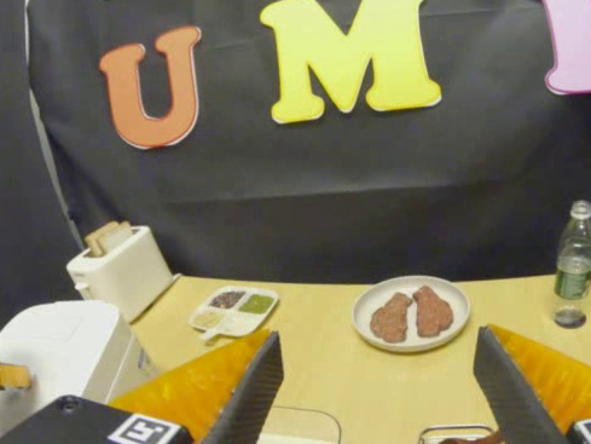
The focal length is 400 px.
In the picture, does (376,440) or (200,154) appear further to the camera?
(200,154)

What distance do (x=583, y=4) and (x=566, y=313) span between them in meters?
0.671

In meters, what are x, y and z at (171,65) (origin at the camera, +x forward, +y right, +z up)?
(0.807, -0.308, 0.396)

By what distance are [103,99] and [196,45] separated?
308 millimetres

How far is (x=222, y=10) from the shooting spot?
0.737 m

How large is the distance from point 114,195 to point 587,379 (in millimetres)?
1052

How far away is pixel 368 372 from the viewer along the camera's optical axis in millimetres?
534

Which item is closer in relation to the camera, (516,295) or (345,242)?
(516,295)

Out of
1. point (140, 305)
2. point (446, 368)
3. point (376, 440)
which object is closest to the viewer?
point (376, 440)

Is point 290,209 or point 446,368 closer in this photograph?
point 446,368

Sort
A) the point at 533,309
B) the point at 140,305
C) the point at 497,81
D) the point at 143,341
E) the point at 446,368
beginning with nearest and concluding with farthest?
the point at 446,368, the point at 533,309, the point at 497,81, the point at 143,341, the point at 140,305

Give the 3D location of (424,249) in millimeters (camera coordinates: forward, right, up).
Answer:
(792, 272, -71)

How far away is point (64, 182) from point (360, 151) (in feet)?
2.628

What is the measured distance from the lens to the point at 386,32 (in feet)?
2.183

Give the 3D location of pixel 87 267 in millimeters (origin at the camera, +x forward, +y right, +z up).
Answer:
(706, -429, -114)

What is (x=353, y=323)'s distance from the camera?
62.0 cm

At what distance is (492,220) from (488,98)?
28.4 centimetres

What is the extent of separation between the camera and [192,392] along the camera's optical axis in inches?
4.16

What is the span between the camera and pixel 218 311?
75.4 centimetres

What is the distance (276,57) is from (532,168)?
0.590 meters

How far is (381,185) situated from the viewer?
2.533 feet

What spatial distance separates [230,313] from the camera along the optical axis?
0.740 meters

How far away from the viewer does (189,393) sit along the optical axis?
105mm
